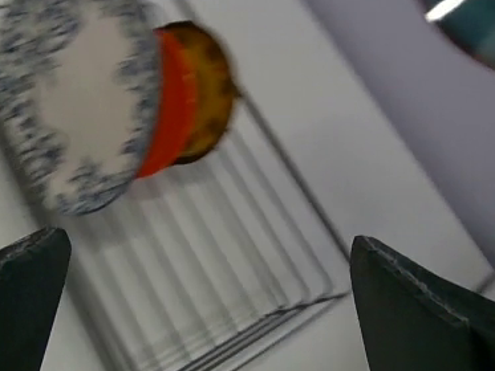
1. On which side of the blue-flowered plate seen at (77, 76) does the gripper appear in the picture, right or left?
right
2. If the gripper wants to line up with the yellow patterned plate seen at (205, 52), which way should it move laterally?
left
